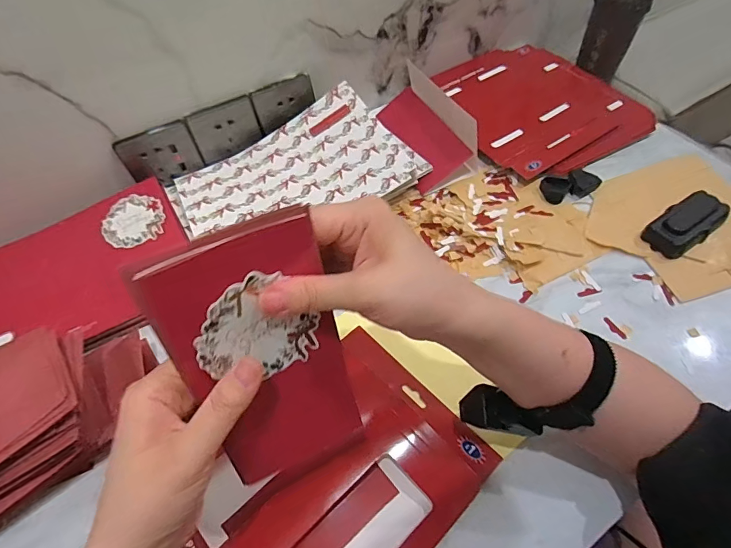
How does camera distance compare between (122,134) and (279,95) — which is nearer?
(122,134)

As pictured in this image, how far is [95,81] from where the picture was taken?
18.81 inches

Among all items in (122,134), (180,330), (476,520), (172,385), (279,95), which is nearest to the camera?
(180,330)

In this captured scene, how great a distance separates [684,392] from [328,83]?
543mm

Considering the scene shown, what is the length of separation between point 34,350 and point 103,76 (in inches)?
11.24

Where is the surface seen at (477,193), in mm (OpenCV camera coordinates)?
(148, -105, 560)

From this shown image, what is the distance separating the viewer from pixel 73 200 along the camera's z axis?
1.774 feet

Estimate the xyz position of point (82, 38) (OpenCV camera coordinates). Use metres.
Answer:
(-0.275, -0.230, 0.447)

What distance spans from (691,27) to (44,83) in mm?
1499

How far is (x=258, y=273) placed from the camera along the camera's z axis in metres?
0.241

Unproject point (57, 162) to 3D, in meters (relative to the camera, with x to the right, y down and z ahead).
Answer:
(-0.340, -0.124, 0.509)

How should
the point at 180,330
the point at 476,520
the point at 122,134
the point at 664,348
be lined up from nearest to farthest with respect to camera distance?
the point at 180,330 → the point at 476,520 → the point at 664,348 → the point at 122,134

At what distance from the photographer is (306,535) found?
36.7 centimetres

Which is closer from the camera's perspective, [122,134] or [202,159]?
[122,134]

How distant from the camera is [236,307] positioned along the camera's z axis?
0.238 meters

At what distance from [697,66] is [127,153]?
1486 millimetres

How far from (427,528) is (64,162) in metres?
0.536

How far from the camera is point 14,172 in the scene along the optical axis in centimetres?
49.5

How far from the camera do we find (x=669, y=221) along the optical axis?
0.484 m

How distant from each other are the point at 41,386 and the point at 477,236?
1.432 feet

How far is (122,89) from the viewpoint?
1.619 ft

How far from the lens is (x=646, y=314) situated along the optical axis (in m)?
0.447

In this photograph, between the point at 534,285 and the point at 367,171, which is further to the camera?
the point at 367,171
